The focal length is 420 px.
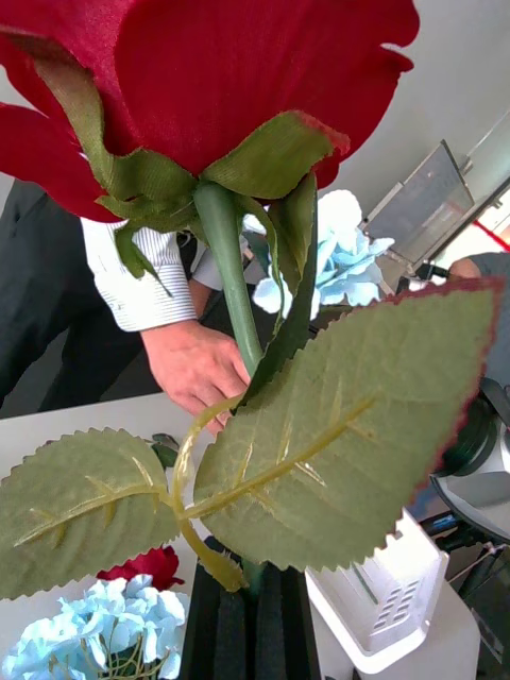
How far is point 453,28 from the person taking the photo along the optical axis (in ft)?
8.436

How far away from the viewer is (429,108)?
3.032 meters

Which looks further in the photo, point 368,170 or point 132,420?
point 368,170

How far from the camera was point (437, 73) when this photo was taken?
2.791 metres

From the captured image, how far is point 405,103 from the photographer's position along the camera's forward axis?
9.254ft

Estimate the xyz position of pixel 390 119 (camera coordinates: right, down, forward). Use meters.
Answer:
(0.947, -1.521, 2.842)

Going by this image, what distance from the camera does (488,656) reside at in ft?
6.911

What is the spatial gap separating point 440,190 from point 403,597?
4147 mm

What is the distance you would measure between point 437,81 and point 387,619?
10.846 feet

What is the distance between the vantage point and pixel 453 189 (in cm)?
421.5

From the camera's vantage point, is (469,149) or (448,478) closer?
(448,478)

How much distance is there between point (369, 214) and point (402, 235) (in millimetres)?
823

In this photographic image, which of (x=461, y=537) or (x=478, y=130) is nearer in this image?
(x=461, y=537)

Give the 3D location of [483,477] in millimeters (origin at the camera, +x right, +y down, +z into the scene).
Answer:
(201, 120, 359)

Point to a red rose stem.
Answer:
[227, 267]

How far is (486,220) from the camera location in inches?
213.44

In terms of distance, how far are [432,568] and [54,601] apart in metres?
0.620

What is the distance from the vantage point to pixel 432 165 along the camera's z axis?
3.556 meters
